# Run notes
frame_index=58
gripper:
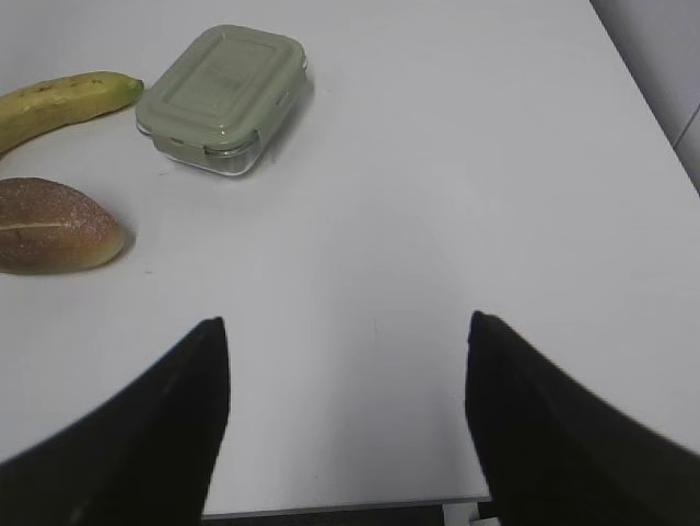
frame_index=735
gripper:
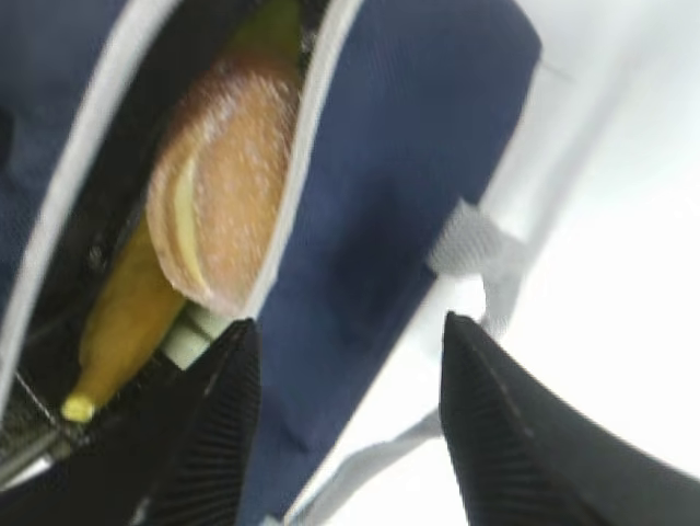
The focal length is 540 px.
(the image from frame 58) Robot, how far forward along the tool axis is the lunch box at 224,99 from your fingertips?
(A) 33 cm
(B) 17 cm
A
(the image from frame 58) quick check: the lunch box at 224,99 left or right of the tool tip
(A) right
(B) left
B
